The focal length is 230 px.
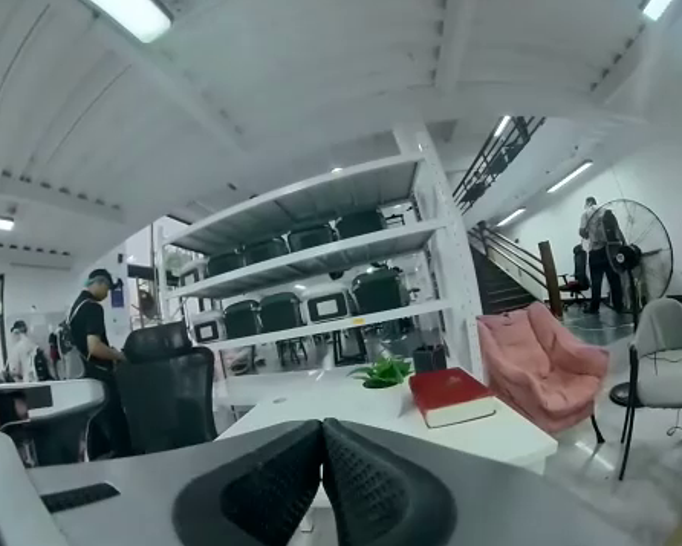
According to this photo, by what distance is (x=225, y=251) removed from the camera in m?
1.592

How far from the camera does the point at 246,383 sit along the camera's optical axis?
173.6cm

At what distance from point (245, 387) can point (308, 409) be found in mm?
1152

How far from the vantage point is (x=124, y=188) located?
206.7 centimetres

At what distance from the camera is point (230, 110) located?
1.763 m

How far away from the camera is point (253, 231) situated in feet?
6.146

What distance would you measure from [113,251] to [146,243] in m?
1.100

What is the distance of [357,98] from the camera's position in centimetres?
200.4

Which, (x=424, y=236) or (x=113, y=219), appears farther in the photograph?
(x=113, y=219)

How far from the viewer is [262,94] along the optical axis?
1706mm

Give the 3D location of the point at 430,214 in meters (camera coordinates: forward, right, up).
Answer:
(1.705, 0.670, 0.443)

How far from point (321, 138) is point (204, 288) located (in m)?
1.779

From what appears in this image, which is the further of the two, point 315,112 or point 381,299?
point 315,112

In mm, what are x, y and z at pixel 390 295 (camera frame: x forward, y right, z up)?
(1354, 293, -132)

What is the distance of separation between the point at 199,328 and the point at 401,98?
2.731 m

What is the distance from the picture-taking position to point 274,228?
1929 mm

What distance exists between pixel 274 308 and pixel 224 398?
0.766 meters

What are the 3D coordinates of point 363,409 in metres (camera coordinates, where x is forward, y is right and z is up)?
(0.664, 0.077, -0.431)

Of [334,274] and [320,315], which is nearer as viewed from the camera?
[320,315]

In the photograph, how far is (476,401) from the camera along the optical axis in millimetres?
468

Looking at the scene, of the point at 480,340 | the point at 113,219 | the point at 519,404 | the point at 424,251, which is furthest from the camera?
the point at 113,219

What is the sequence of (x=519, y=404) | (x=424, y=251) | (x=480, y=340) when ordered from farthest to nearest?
(x=424, y=251) > (x=480, y=340) > (x=519, y=404)

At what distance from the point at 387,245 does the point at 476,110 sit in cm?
185.8
